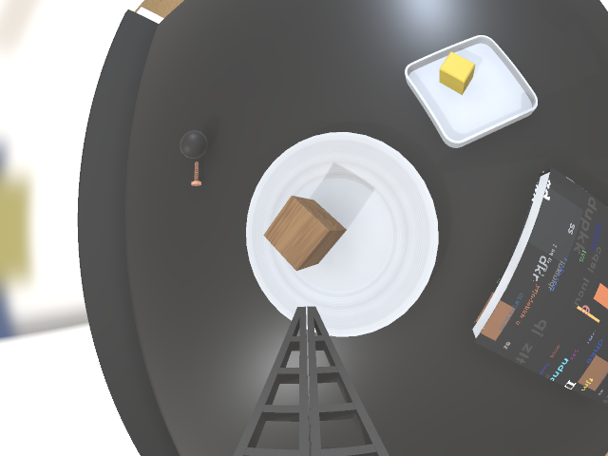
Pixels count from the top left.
Pixel (453, 12) is how far from the camera? In centimeters, please.
=> 16.4 centimetres from the camera.
Is the bolt at (197, 176) or the plate at (370, 243) the nearer one?
=> The plate, by the look of it.
What's the z-distance of pixel (183, 55) from the camera? In centimeters, please.
=> The depth is 37.8 centimetres.
Between pixel (314, 25) and the block at (303, 232), which is nearer the lens?
=> The block at (303, 232) is closer to the camera.
How far does the tray at (480, 98) lie from the point of view of this shot? In centimeters, please.
=> It's 16.4 centimetres away.
Camera distance of pixel (386, 340)? In centimeters, please.
=> Estimated at 21.3 centimetres.
Would pixel (395, 119) be more than 8.6 centimetres from the camera in this shot? (Y/N)
=> Y.
Find the real distance, not the image one, between the plate at (370, 243) and the block at (303, 232). In centimeters, please.
=> The distance is about 6.4 centimetres.
